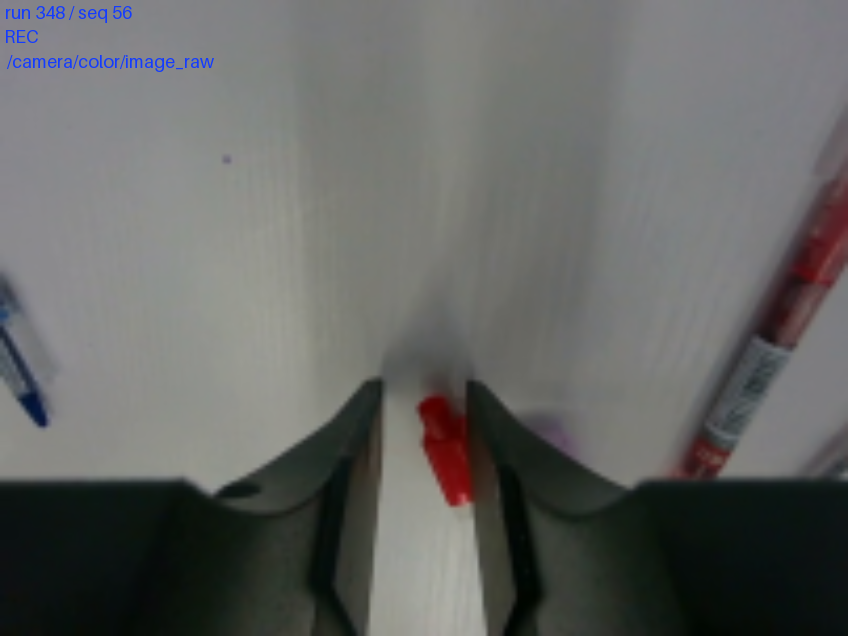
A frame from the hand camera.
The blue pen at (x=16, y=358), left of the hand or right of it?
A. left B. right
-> A. left
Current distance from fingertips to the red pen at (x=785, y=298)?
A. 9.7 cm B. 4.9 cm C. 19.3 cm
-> A. 9.7 cm
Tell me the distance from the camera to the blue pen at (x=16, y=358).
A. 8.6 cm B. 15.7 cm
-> B. 15.7 cm
